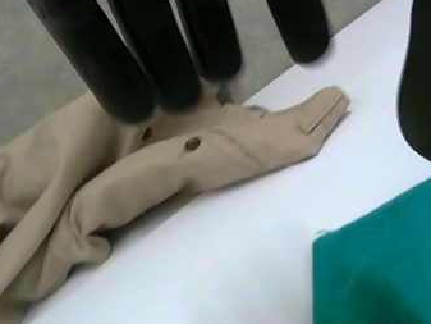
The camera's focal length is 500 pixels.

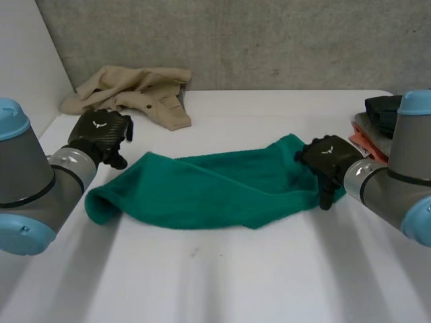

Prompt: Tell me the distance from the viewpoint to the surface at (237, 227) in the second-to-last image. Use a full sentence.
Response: Looking through the camera, the surface at (237, 227) in the second-to-last image is about 434 millimetres away.

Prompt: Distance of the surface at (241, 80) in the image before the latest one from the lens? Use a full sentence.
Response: The surface at (241, 80) in the image before the latest one appears at a camera distance of 671 millimetres.

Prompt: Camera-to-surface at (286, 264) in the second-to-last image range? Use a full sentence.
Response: The distance from the camera to the surface at (286, 264) in the second-to-last image is 375 millimetres.

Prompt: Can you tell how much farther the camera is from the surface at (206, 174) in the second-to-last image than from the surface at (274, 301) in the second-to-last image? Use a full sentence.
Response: The camera's distance to the surface at (206, 174) in the second-to-last image is greater than its distance to the surface at (274, 301) in the second-to-last image by 109 millimetres.

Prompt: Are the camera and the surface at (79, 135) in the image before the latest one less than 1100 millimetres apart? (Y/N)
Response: Y

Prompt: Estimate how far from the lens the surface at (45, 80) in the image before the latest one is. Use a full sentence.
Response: Relative to the camera, the surface at (45, 80) in the image before the latest one sits at a depth of 604 millimetres.

